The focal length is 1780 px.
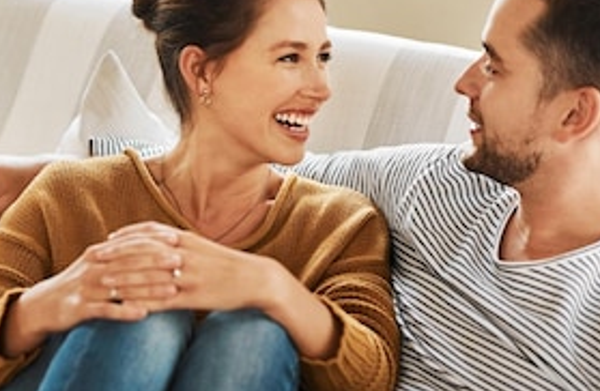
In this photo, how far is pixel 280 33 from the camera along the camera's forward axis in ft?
6.23

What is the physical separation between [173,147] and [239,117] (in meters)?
0.19

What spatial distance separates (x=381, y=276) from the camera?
6.02 ft

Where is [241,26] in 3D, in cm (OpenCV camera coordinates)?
(-6, -18, 190)

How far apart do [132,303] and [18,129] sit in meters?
0.97

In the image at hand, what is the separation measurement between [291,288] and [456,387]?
0.20 m

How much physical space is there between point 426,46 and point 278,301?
658 millimetres

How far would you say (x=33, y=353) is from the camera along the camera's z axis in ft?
5.83

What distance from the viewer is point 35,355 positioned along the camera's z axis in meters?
1.78

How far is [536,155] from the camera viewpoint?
174 centimetres

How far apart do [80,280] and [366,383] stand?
0.29m

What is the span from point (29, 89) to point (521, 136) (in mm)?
1028

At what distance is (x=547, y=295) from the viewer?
1.70 meters

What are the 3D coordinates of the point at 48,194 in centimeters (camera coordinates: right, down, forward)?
(-27, 0, 193)

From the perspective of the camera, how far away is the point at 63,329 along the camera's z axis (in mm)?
1692

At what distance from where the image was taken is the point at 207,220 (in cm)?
192

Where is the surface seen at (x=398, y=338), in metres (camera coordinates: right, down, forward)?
(0.10, 0.14, 1.79)

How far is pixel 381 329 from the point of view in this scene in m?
1.76
